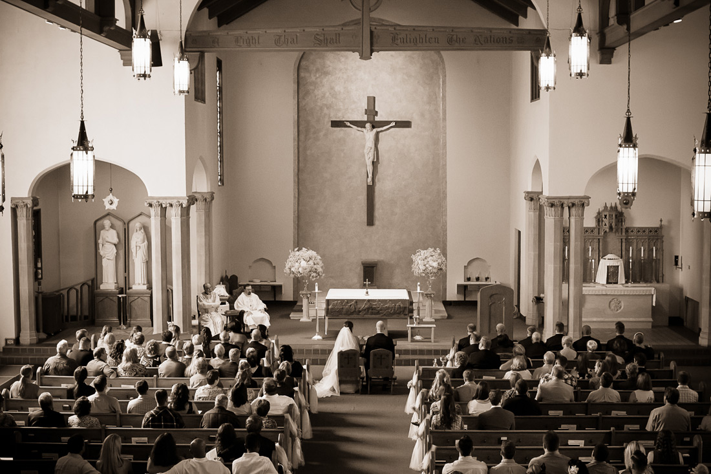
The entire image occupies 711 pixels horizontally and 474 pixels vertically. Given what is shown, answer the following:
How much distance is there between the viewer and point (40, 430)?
28.6ft

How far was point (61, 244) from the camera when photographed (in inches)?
779

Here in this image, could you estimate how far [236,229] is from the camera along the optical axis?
22.5 meters

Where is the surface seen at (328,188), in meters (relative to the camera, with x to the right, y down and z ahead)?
(-0.74, -1.30, 22.69)

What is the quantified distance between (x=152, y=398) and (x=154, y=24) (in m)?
9.63

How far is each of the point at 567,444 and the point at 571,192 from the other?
9105mm

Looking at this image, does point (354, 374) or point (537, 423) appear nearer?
point (537, 423)

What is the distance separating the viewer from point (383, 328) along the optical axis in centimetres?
1469

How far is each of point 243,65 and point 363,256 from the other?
5947 mm

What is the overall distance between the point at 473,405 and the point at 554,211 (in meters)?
8.09

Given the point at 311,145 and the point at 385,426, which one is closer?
the point at 385,426

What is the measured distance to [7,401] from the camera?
10305 mm

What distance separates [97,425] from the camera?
29.7 ft

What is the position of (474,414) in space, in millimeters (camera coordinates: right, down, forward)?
(1400, 2087, 9914)

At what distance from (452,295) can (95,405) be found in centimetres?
1403

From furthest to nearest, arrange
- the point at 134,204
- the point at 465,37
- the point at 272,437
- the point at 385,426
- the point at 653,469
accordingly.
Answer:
1. the point at 134,204
2. the point at 465,37
3. the point at 385,426
4. the point at 272,437
5. the point at 653,469

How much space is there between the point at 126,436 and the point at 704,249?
41.3 feet

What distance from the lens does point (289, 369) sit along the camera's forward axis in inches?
460

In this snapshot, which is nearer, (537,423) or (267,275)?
(537,423)

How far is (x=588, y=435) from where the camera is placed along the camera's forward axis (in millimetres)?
8891

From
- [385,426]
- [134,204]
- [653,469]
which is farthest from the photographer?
[134,204]

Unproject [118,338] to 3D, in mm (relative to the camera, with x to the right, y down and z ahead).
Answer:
(-4857, 2081, 17312)

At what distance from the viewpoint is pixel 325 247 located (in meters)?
22.7
